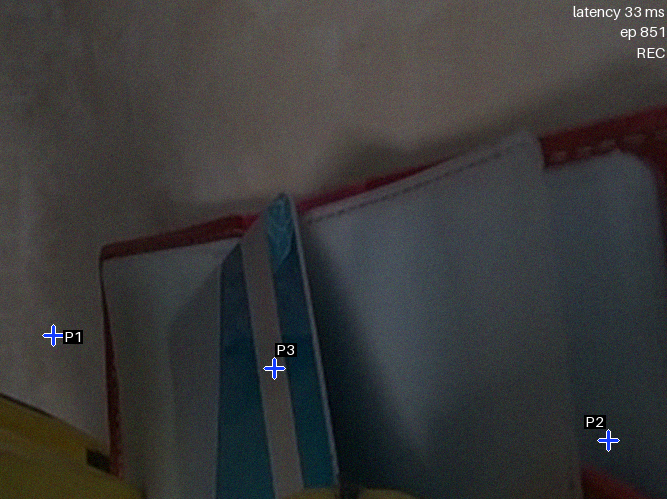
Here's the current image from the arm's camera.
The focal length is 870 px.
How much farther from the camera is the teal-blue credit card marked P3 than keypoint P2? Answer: 4.4 cm.
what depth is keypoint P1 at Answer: 26.3 cm.
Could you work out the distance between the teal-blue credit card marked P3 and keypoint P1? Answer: 15.7 cm.
